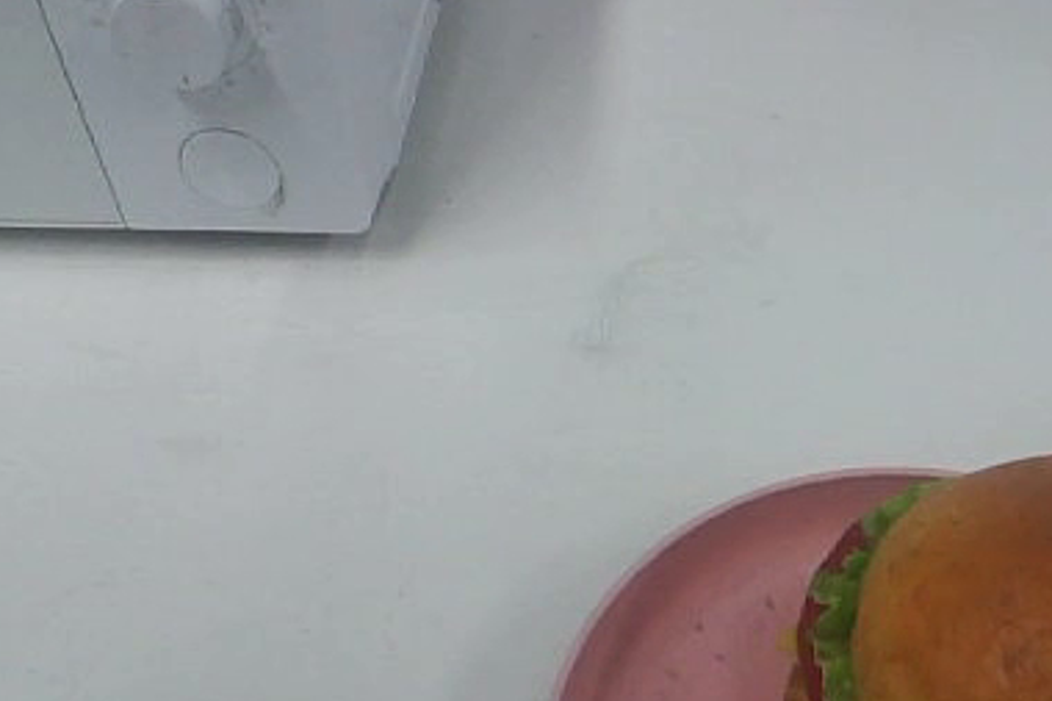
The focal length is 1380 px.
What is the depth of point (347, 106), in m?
0.476
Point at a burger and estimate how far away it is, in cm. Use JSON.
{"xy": [1011, 599], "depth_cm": 30.6}
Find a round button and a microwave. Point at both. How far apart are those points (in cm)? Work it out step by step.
Round button: pixel (231, 170), depth ~ 49.7 cm
Microwave: pixel (34, 40), depth ~ 46.1 cm
Difference in the image plane ~ 6.4 cm
Depth difference = 49.7 - 46.1 = 3.6 cm
Straight-line distance = sqrt(difference in the image plane**2 + depth difference**2) = sqrt(6.4**2 + 3.6**2) = 7.3 cm
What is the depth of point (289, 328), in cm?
51.1
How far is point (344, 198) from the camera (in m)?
0.505
